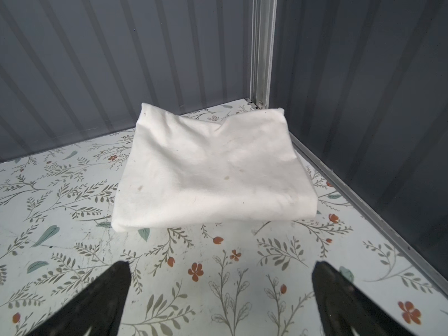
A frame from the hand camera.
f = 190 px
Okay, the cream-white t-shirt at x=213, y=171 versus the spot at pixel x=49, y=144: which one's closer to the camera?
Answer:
The cream-white t-shirt at x=213, y=171
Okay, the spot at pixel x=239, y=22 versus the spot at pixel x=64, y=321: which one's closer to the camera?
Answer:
The spot at pixel x=64, y=321
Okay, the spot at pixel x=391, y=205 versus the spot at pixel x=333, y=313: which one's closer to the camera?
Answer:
The spot at pixel x=333, y=313
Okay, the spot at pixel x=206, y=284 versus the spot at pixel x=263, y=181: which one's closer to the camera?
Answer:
The spot at pixel x=206, y=284
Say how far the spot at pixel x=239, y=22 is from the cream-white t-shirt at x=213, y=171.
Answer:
31.9cm
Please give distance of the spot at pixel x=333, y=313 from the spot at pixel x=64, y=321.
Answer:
10.1cm
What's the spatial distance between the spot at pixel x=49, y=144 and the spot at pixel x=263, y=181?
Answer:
46.9cm
